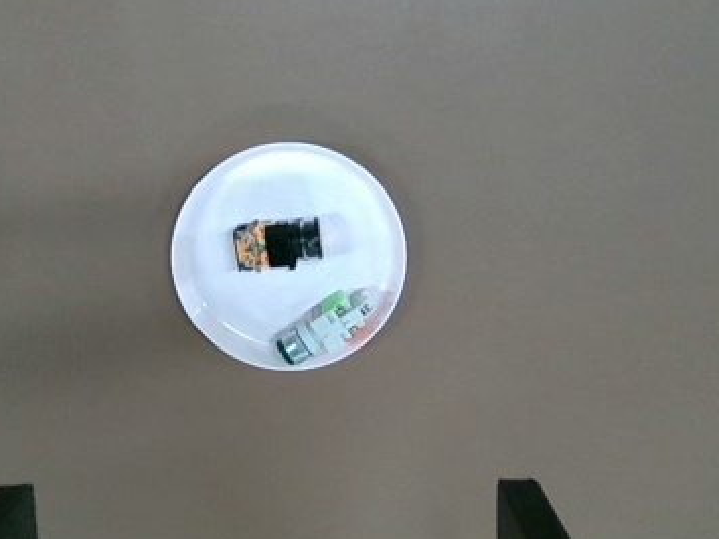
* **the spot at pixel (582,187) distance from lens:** 63 cm.
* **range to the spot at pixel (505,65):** 60 cm.
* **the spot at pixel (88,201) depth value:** 61 cm.
